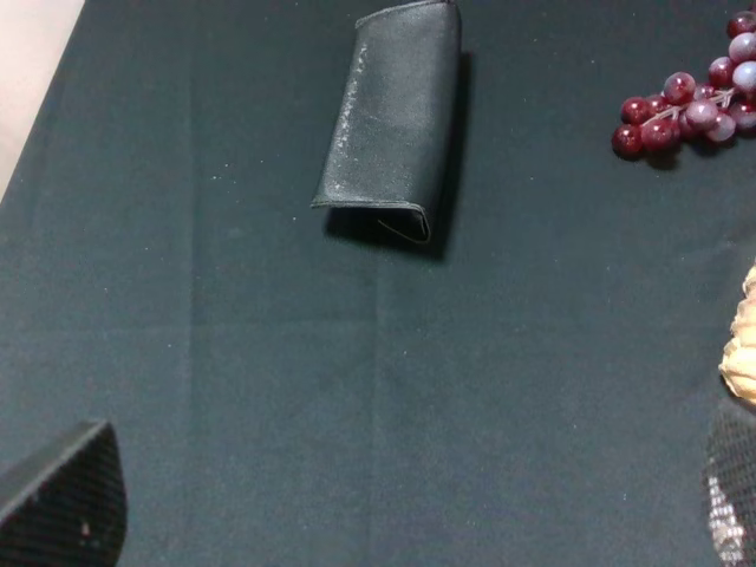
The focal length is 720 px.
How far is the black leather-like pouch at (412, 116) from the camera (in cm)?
45.0
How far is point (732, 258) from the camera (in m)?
0.41
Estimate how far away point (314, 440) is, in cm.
36.0
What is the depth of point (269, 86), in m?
0.49
